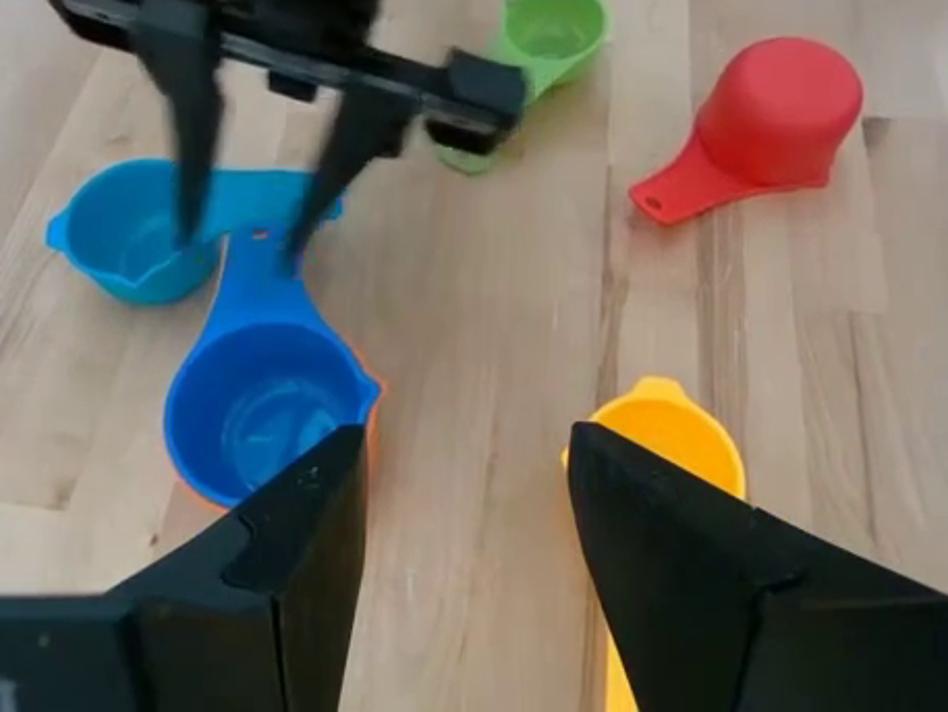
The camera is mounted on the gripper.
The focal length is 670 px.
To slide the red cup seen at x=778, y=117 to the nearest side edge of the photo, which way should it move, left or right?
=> right
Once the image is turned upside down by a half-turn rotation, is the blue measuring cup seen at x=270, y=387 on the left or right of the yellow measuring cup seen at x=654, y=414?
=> right
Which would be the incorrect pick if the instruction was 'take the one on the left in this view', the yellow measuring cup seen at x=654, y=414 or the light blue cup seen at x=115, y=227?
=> the yellow measuring cup
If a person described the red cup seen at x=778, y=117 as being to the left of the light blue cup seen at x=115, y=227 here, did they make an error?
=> yes
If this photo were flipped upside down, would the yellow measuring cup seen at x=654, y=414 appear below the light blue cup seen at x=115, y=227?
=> no
